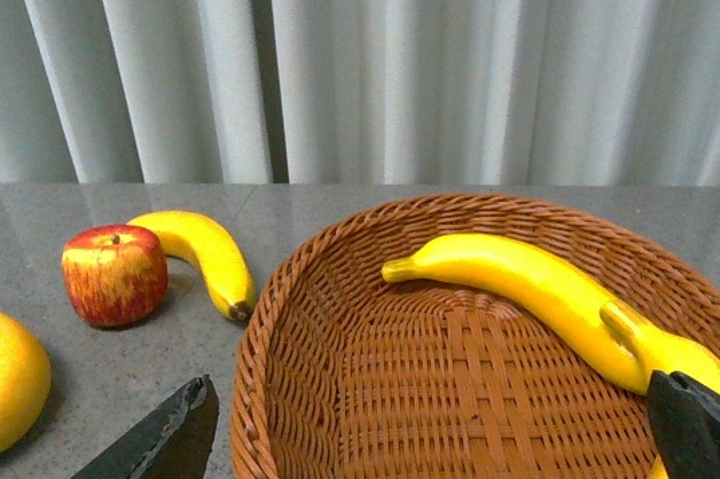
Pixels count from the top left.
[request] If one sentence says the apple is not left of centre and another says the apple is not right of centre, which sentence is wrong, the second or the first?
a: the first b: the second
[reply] a: the first
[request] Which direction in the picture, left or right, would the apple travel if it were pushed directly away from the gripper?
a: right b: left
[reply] b: left
